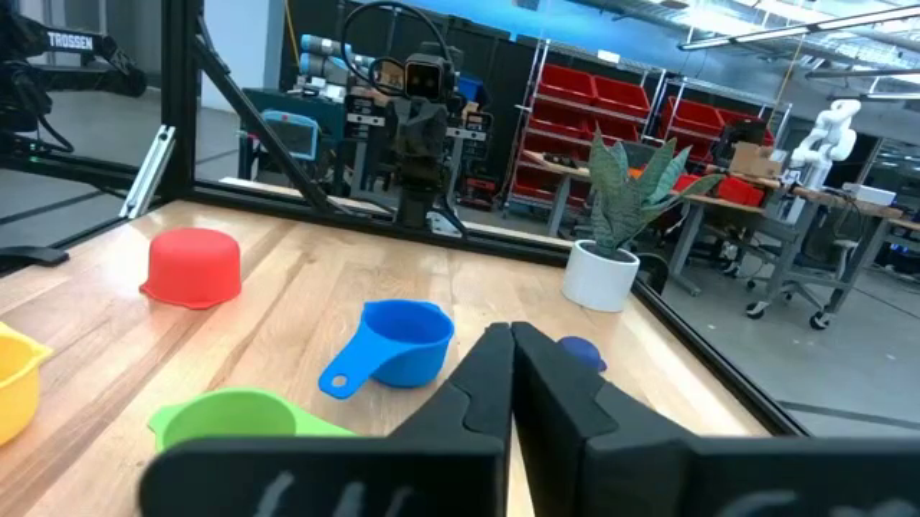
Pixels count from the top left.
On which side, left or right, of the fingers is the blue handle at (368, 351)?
left

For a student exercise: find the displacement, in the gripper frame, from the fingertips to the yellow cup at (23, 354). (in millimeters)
271 mm to the left / 92 mm down / 140 mm forward

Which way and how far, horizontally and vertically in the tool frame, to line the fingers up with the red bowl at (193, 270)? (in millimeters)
256 mm to the left / 101 mm down

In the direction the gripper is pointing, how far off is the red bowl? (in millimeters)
~295 mm

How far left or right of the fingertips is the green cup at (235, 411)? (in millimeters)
148 mm to the left

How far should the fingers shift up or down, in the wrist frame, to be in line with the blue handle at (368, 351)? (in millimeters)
128 mm down

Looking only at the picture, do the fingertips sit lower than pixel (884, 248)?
yes

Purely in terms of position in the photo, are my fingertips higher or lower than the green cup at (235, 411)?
higher

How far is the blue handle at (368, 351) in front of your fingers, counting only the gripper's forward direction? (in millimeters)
~204 mm

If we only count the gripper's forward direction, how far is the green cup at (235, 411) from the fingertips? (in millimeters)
~134 mm

